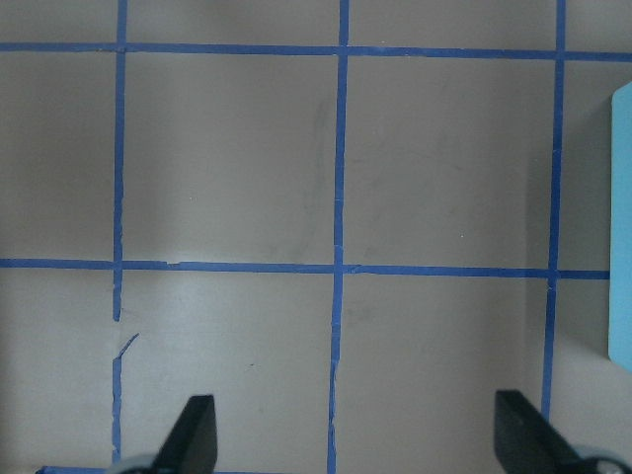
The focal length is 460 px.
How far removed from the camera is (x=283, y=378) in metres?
0.52

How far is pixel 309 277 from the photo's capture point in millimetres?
511

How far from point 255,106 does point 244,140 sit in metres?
0.04

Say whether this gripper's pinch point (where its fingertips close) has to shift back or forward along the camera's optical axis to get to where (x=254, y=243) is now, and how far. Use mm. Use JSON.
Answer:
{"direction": "forward", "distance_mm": 350}

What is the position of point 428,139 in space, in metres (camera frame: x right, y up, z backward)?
(0.121, 0.107, -0.505)

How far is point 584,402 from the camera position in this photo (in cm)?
51.4

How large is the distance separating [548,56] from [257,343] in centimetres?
45.0

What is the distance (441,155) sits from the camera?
50.5 cm

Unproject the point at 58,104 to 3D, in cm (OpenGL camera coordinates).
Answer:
(-28.7, 14.7, -50.7)

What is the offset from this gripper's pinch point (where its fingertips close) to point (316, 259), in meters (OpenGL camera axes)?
(-0.014, 0.033, -0.350)

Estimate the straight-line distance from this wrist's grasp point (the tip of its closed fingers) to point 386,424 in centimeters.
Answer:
39.3

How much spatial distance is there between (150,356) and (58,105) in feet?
0.98

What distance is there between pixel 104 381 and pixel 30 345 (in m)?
0.09

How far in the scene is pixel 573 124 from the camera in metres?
0.50

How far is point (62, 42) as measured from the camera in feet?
1.65

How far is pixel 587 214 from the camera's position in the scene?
0.51 metres

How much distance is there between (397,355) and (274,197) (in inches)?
8.77

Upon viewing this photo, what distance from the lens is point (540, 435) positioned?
116mm

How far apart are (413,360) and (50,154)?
1.524 feet

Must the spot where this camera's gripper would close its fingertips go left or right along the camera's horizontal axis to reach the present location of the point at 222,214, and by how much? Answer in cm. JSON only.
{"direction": "left", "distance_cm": 11.8}

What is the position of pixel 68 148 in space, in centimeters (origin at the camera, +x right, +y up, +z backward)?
(-27.7, 9.8, -50.9)

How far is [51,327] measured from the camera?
51.7 cm
